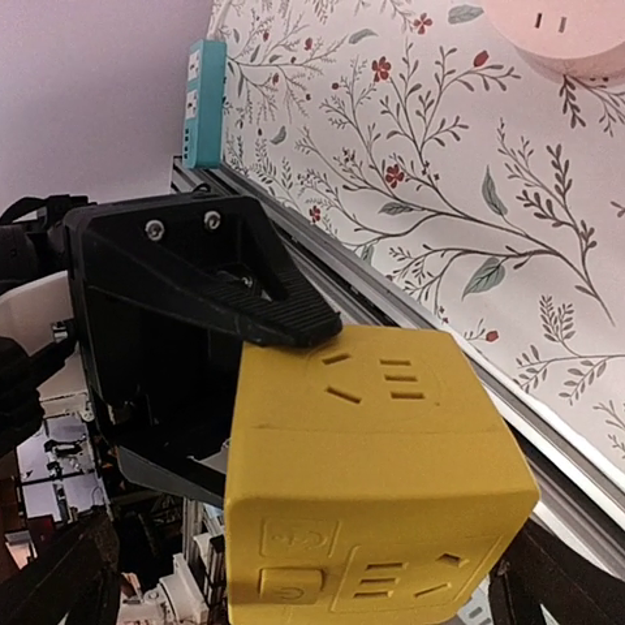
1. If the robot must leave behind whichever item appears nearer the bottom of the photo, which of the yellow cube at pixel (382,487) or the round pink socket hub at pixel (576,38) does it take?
the round pink socket hub
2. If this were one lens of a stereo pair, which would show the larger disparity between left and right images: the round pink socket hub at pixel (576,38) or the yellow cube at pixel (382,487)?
the yellow cube
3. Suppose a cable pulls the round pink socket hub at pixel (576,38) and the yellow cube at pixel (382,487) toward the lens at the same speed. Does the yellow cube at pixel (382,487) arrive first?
yes
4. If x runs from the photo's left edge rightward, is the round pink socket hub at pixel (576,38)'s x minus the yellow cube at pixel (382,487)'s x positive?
yes
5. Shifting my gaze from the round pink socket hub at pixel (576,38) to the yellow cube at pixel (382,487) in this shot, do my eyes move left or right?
left
